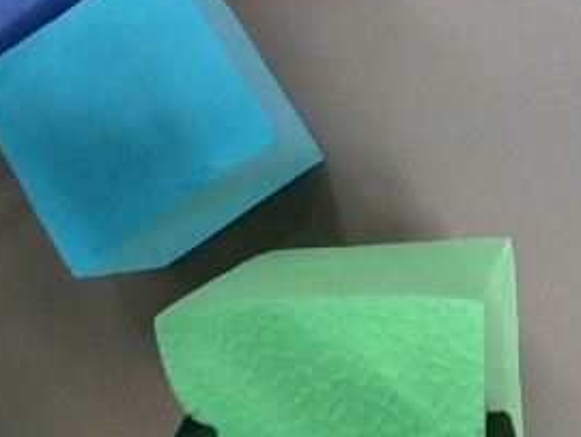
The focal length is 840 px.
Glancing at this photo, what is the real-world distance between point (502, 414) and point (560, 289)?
0.093 metres

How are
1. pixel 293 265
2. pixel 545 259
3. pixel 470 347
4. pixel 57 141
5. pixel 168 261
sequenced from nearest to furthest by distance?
1. pixel 470 347
2. pixel 293 265
3. pixel 57 141
4. pixel 545 259
5. pixel 168 261

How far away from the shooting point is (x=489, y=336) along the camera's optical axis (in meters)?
0.143

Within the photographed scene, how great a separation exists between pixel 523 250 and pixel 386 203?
43mm

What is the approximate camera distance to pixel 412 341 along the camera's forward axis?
0.138 meters

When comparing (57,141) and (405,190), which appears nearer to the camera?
(57,141)

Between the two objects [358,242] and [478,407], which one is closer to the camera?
[478,407]

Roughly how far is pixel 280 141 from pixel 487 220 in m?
0.074

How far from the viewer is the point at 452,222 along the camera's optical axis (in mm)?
246

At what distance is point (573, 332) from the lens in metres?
0.236

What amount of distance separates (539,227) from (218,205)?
3.63 inches

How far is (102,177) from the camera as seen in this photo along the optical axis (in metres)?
0.210

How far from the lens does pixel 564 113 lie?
23.4 cm

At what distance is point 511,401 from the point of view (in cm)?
18.1

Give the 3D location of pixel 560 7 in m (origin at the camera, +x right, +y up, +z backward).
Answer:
(0.079, 0.062, -0.234)

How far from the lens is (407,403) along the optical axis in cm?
14.0

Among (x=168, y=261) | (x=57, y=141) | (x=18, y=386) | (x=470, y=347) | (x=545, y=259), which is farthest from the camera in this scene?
(x=18, y=386)

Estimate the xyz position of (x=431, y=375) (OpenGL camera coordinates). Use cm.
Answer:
(2.3, -2.6, -13.8)

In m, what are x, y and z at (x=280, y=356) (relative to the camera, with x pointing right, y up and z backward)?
(-0.001, -0.023, -0.145)

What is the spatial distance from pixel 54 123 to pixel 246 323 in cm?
9.4

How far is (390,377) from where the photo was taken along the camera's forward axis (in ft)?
0.460

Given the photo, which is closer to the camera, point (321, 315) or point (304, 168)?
point (321, 315)

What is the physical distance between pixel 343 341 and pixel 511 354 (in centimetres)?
6.0
